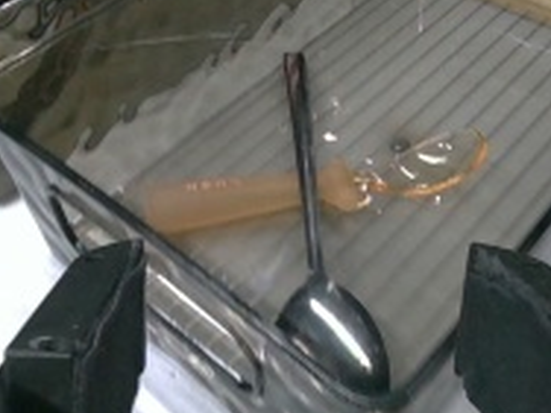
Prompt: Estimate the camera's range to the metal spoon at x=323, y=285. (Unit: centimeters) Answer in JSON.
Response: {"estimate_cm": 20.4}

Prompt: Report the depth value at the point at x=446, y=317. (Unit: centimeters) Answer in JSON.
Response: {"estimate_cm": 21.5}

